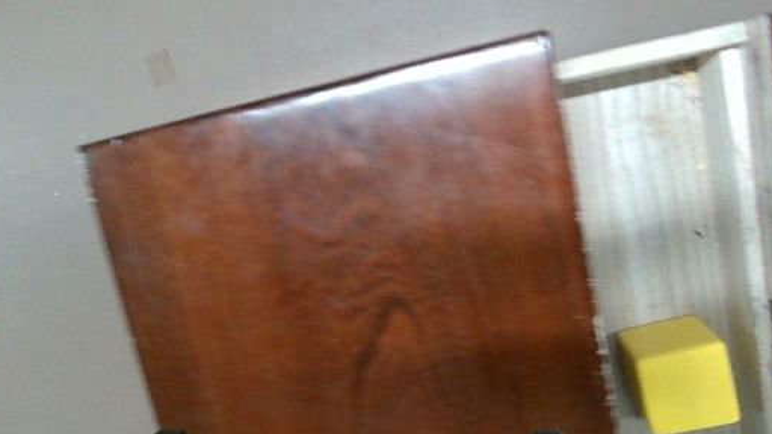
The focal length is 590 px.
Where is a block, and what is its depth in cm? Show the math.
Location: (679, 374)
Opposite edges: (663, 321), (686, 432)
Span in the image = √((686 − 663)² + (432 − 321)²) = 113 px
Actual span ≈ 6.7 cm
Distance from the camera = focal length × actual span ÷ span in the image = 590 × 6.7 ÷ 113 = 35.0 cm
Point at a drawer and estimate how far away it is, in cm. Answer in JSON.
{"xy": [663, 188], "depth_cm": 37.5}
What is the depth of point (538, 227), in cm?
28.5
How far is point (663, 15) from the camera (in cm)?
44.5
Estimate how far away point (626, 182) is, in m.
0.380
